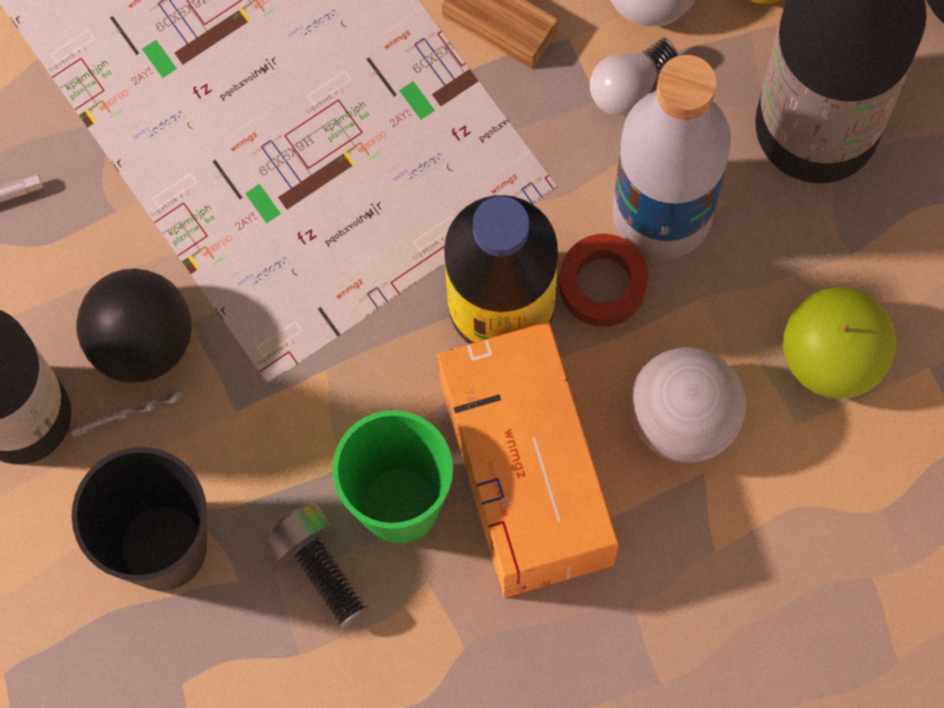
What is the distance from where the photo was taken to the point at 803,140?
1.593 meters

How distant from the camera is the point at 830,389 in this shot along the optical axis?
1.589 metres

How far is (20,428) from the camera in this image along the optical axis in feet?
5.075

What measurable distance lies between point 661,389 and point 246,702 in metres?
0.298

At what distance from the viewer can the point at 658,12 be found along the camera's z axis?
1645 millimetres

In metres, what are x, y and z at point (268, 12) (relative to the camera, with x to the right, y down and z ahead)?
(-0.124, -0.208, 1.690)

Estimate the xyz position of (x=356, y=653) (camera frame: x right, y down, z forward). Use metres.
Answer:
(-0.066, 0.172, 1.596)

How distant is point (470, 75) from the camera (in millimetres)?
1679

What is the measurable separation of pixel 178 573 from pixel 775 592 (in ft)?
1.132

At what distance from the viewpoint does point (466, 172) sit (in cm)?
166.4

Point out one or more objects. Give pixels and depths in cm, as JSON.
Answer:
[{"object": "block", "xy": [505, 26], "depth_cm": 166.3}]

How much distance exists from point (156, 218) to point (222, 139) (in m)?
0.063

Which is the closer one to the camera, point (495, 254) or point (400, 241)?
point (495, 254)

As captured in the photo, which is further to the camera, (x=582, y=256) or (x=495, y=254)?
(x=582, y=256)

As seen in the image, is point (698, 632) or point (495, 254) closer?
point (495, 254)

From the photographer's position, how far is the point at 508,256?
1497mm

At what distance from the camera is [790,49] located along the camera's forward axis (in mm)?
1498

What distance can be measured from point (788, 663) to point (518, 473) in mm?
198
